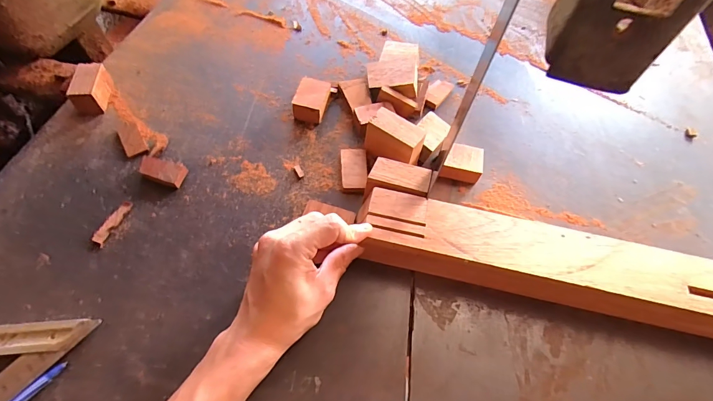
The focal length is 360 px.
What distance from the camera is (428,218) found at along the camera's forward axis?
338mm

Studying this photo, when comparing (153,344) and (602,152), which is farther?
(602,152)

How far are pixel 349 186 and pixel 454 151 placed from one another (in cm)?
12.8

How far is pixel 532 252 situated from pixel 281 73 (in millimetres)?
386

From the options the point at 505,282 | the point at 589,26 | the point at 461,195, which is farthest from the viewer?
the point at 461,195

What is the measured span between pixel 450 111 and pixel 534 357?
0.302 meters

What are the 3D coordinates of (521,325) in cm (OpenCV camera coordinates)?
(15.9, 12.1, 34.7)

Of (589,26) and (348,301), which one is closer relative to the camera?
(589,26)

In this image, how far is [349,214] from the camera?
38.5 cm

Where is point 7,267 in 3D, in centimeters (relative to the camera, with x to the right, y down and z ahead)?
(-33.4, 6.4, 34.6)

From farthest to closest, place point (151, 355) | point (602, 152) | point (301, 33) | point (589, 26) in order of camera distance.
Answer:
point (301, 33) → point (602, 152) → point (151, 355) → point (589, 26)

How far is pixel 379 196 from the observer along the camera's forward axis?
13.61 inches

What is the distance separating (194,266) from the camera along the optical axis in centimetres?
35.6

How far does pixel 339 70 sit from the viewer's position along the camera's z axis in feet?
1.676

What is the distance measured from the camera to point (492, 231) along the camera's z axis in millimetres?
336

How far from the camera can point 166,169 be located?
39.6 centimetres

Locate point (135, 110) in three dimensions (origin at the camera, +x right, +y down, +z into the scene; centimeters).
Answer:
(-27.5, -11.2, 44.9)

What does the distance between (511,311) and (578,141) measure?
0.826 feet

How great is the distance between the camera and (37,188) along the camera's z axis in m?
0.387

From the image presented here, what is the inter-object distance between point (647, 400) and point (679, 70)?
1.612ft

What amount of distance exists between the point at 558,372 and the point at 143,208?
17.29 inches

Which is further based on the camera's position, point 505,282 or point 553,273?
point 505,282

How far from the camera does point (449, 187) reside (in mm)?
417
